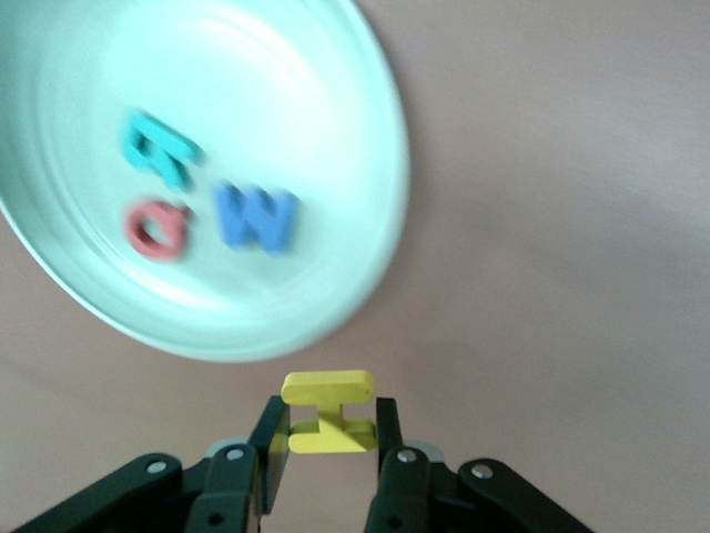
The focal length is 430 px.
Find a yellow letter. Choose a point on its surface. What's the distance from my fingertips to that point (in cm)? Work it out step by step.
Where the fingertips would meet: pixel (331, 433), depth ≈ 16.4 cm
Yellow letter: pixel (326, 411), depth ≈ 14.8 cm
Ahead = object depth - fingertip depth = 14.8 - 16.4 = -1.6 cm
Right of the fingertips ≈ -0.1 cm
Down from the fingertips ≈ -1.4 cm
Distance = √(ahead² + right² + down²) = √((-1.6)² + (-0.1)² + (-1.4)²) = 2.1 cm
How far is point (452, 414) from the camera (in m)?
0.255
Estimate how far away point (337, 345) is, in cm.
24.6
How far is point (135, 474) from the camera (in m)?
0.107
